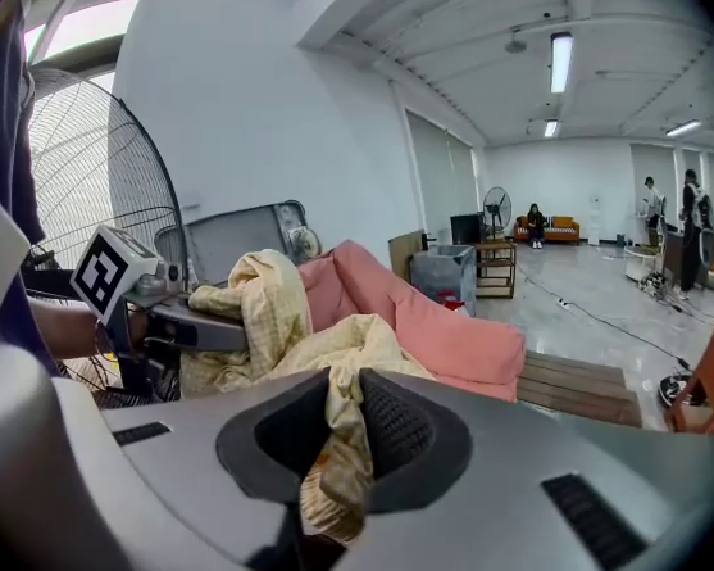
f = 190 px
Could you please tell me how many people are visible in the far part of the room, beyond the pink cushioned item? Three people
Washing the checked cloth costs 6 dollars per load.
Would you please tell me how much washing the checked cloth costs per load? 6 dollars
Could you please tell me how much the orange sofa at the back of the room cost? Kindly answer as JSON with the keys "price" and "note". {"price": null, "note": "The photo does not show what the sofa cost, so I can't tell."}
Tell me the distance from the camera to point column 394, row 132. Measure in m. Round it. about 1.6 m
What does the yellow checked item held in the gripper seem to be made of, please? Fabric
